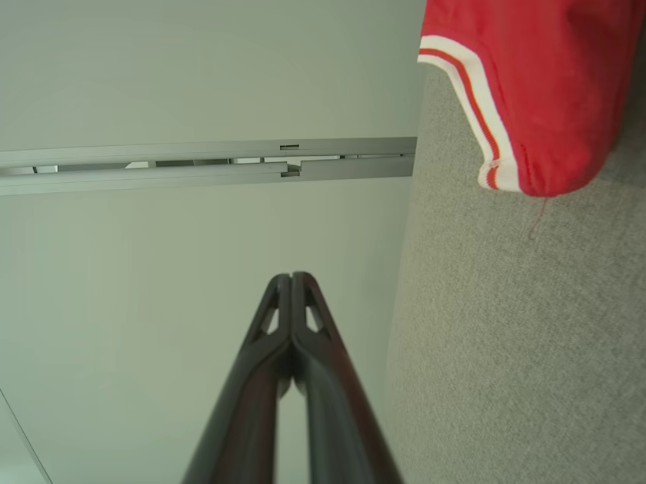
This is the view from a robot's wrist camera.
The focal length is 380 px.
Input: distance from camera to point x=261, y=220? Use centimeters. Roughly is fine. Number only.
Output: 53
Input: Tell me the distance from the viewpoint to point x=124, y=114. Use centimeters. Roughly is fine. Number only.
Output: 44
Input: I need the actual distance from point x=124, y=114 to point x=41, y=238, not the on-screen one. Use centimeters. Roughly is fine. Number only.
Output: 22
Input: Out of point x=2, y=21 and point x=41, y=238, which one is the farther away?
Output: point x=41, y=238
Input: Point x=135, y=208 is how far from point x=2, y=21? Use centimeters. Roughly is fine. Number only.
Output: 25
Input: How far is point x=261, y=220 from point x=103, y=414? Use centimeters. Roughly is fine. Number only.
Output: 48
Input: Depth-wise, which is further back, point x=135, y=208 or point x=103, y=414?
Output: point x=103, y=414
